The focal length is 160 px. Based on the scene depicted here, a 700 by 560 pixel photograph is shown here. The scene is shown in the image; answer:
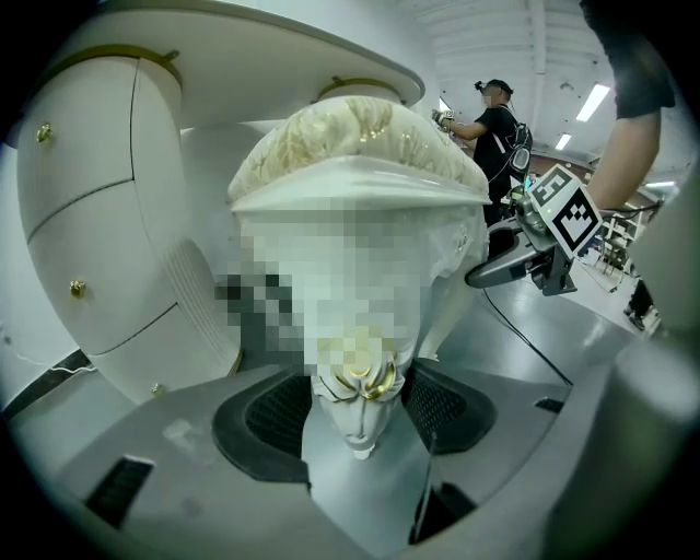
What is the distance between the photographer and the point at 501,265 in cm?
15.1

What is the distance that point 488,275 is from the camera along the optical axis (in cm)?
16.3
